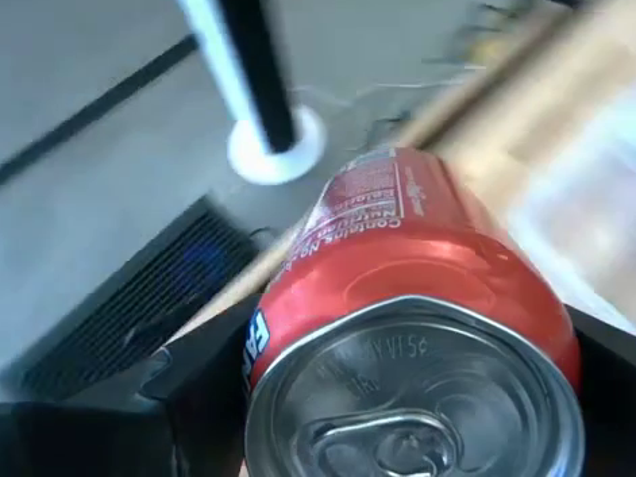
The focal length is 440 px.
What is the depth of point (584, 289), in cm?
44.6
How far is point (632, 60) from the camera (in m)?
0.461
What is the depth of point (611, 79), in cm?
46.8
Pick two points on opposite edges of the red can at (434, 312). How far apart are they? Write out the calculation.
Real span ≈ 5.7 cm
Edge pixels: (254, 312), (566, 312)
Span in the image = 566 − 254 = 312 px
